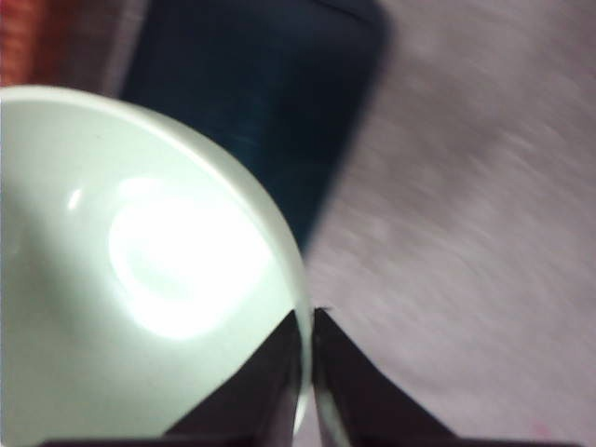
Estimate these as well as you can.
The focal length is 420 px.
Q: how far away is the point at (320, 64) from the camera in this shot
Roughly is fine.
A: Around 10 inches
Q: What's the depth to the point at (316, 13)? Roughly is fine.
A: Around 10 inches
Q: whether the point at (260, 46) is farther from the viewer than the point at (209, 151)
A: Yes
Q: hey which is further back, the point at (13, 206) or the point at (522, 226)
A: The point at (522, 226)
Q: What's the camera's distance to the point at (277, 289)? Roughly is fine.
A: Around 6 inches
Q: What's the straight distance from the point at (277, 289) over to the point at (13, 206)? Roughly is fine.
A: Around 4 inches
